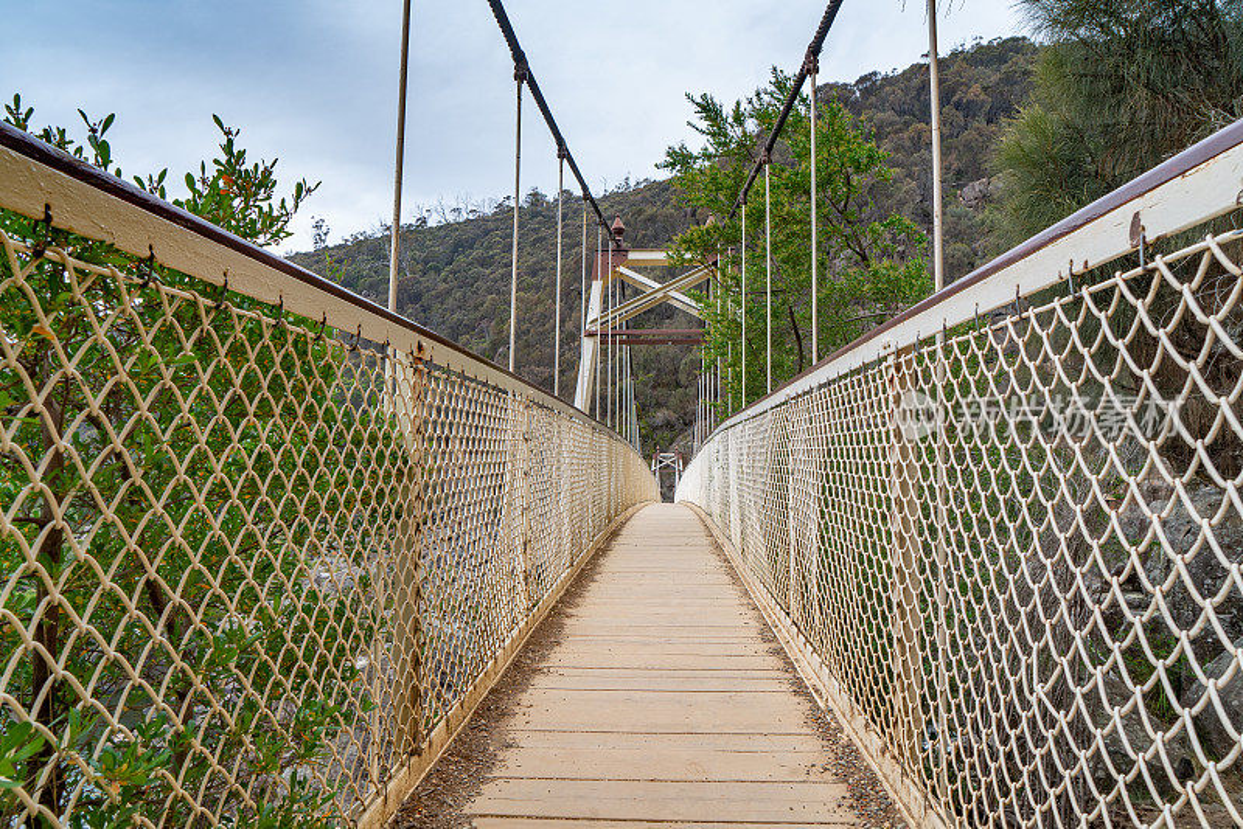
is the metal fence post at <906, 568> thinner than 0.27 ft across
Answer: yes
